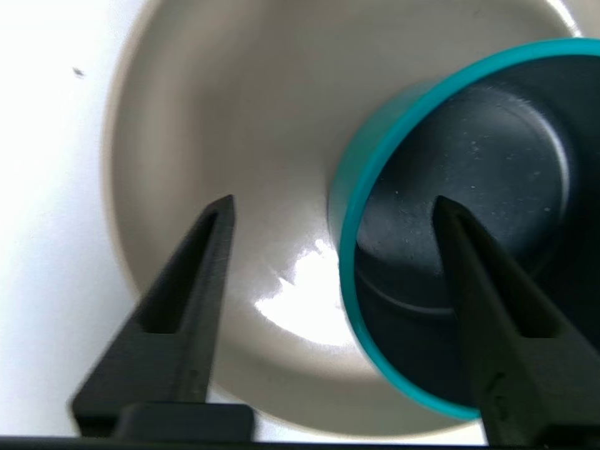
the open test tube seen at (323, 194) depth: No open test tube visible.
